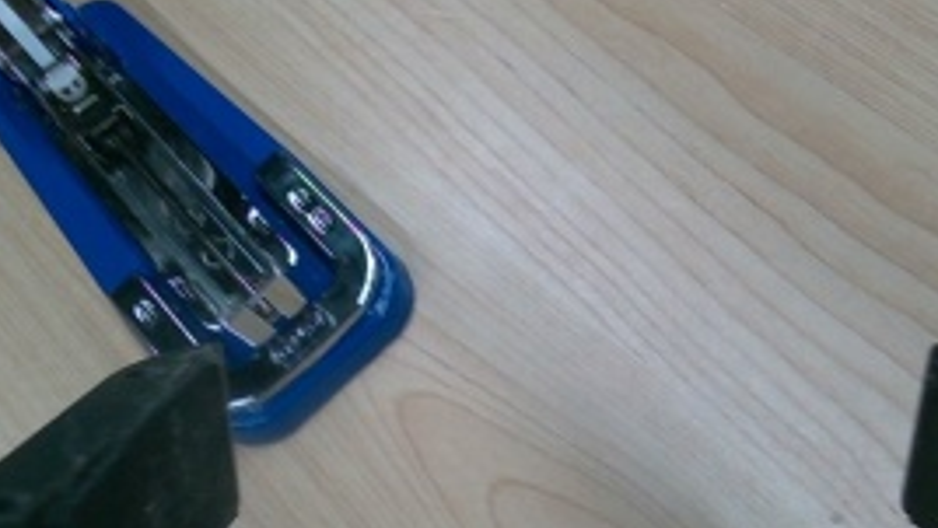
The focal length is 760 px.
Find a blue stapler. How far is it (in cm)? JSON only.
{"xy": [236, 260], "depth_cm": 17.3}
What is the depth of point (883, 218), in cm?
17.7
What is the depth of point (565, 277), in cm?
18.1
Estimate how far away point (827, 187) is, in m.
0.18
